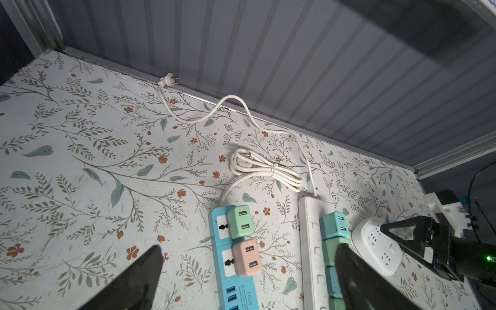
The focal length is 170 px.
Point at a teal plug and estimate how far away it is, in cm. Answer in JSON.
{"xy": [240, 223], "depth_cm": 25.7}
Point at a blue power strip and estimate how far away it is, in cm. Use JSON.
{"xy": [236, 287], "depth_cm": 25.7}
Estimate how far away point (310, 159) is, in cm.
48.7
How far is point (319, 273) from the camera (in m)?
0.312
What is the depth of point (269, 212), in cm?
36.6
